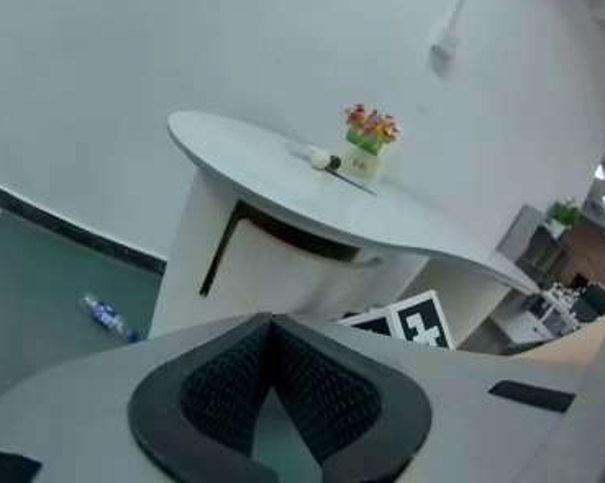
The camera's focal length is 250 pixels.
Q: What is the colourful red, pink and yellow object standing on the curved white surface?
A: It is a bunch of flowers in a small pale pot.
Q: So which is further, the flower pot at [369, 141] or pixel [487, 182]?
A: Looks like pixel [487, 182].
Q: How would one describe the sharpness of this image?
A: Soft and slightly blurry.
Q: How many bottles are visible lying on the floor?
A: There is one bottle lying on the floor.
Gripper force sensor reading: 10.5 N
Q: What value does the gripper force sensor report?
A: 10.5 N
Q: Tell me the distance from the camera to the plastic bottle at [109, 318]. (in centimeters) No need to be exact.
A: Maybe 67 cm.
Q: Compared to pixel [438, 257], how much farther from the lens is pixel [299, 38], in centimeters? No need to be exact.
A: Pixel [299, 38] is farther by 19 cm.
